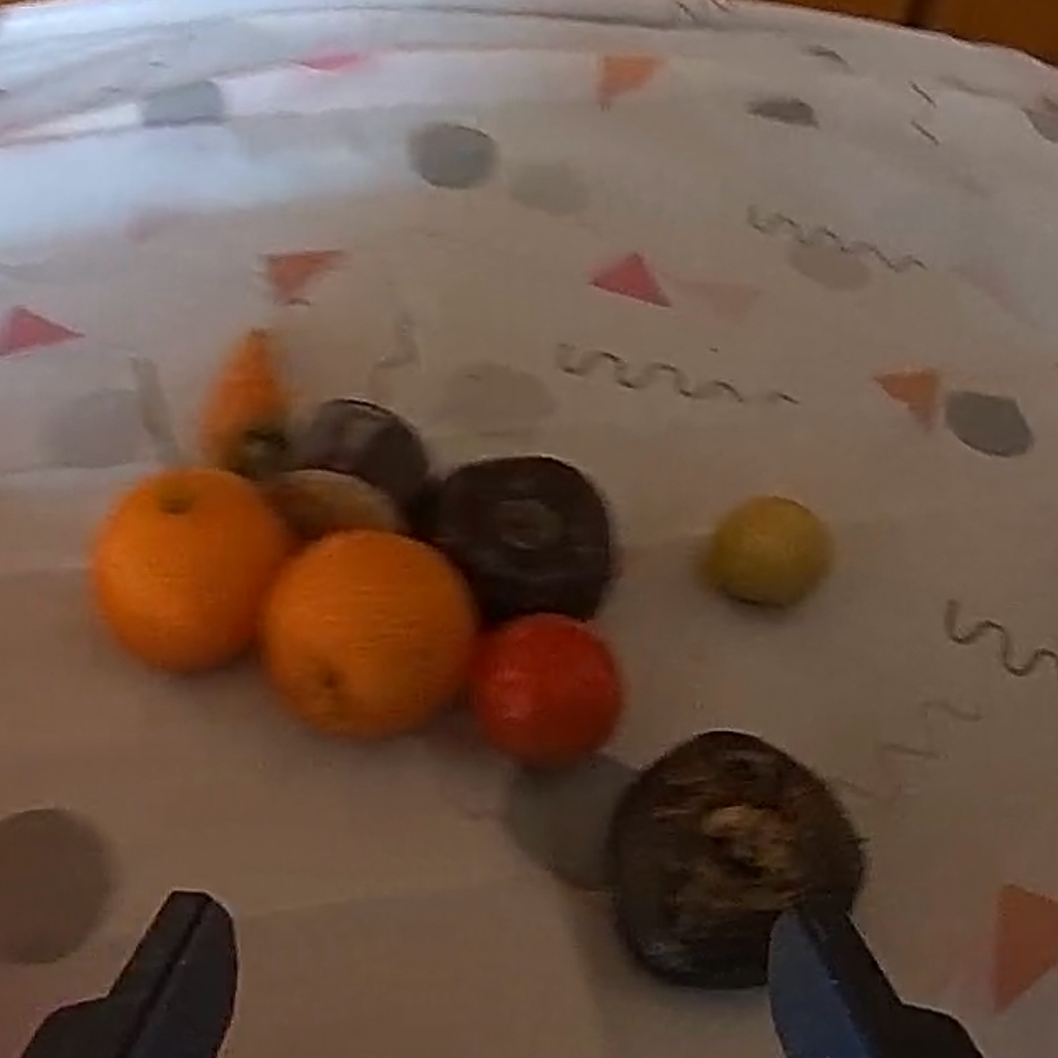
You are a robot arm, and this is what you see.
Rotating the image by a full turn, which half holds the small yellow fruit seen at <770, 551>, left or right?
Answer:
right
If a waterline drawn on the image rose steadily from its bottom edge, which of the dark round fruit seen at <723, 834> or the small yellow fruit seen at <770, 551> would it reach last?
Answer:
the small yellow fruit
